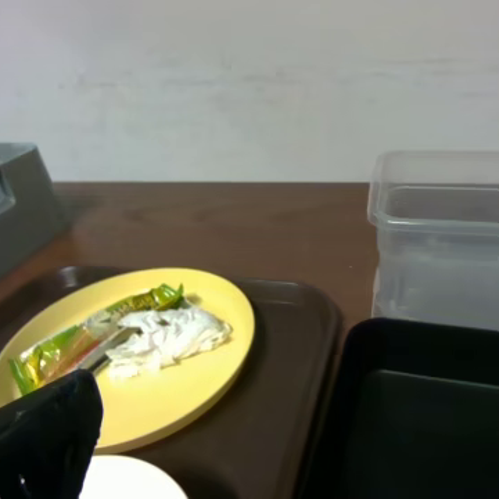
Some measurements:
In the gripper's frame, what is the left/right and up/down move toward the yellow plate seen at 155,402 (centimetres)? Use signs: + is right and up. (-10.8, -14.8)
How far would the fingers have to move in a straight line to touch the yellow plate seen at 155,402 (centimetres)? 24.1
